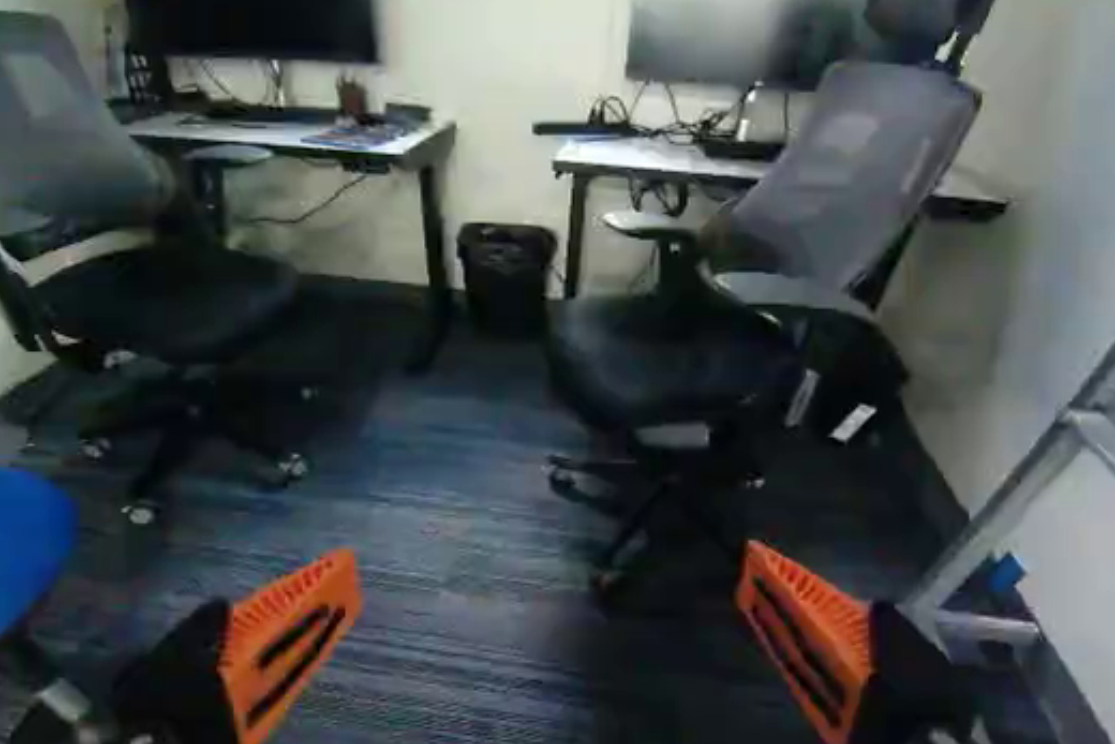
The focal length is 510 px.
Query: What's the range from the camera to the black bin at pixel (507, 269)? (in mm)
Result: 1932mm
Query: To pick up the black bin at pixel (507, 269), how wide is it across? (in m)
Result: 0.326m
